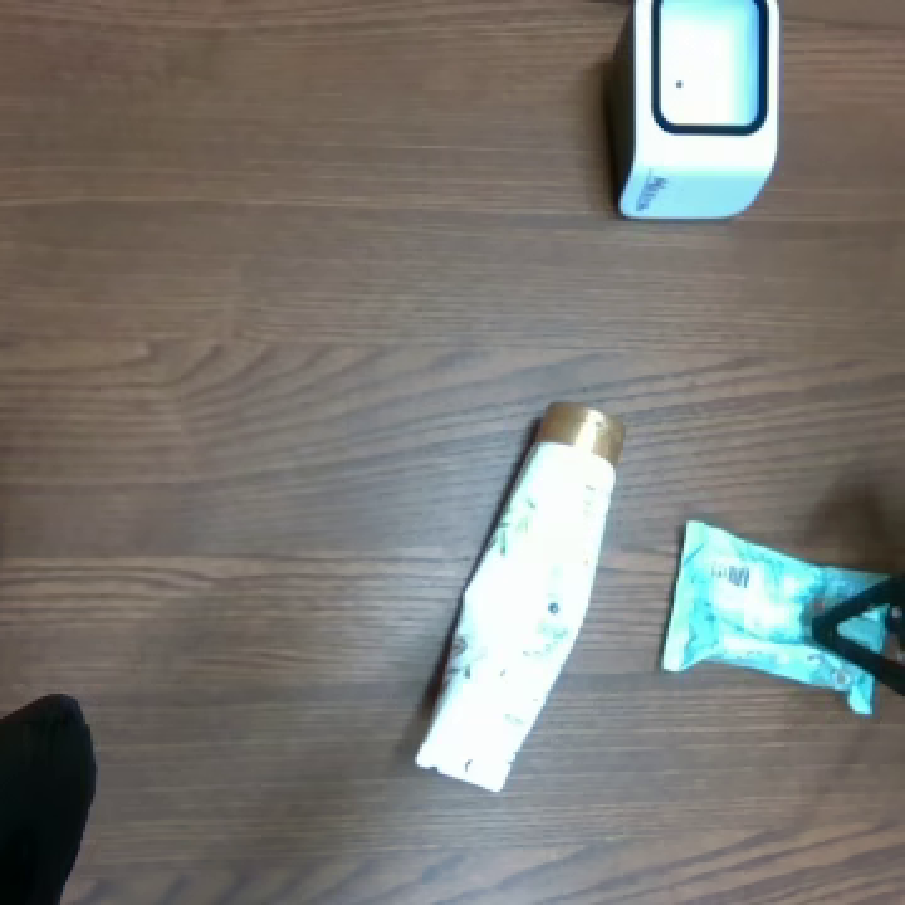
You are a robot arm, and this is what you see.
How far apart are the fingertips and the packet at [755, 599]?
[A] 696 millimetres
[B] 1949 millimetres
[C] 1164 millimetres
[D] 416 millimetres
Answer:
[D]
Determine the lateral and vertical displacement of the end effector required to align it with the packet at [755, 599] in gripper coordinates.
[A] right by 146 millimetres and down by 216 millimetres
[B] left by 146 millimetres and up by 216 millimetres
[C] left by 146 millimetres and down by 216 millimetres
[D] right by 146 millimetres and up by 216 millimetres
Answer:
[A]
